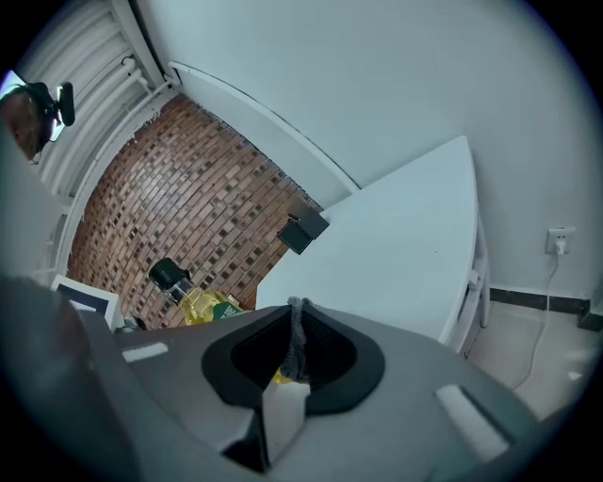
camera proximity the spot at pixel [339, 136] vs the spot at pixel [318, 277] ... spot at pixel [318, 277]
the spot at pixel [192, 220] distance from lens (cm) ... 73.7
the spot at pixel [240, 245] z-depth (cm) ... 80.6
